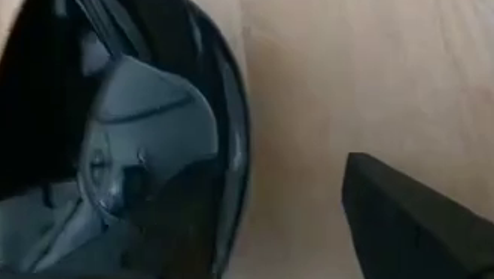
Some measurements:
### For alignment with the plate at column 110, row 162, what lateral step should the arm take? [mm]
38 mm to the left

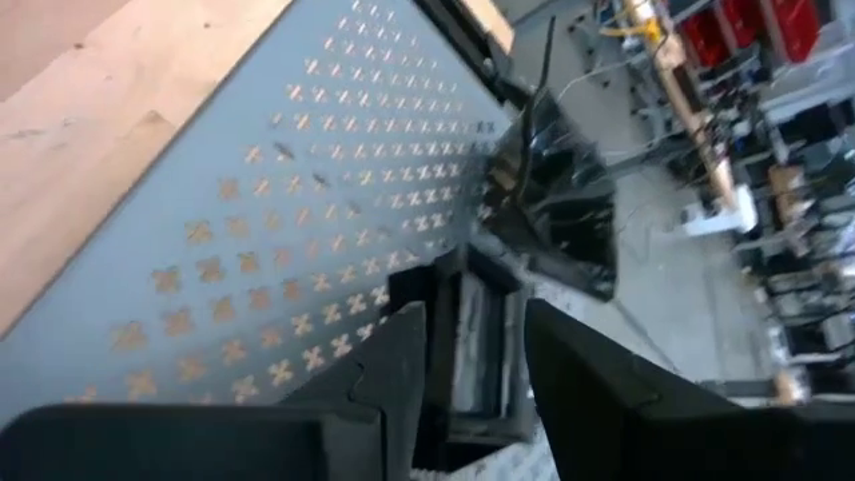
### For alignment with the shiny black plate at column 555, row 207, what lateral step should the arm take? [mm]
61 mm to the right

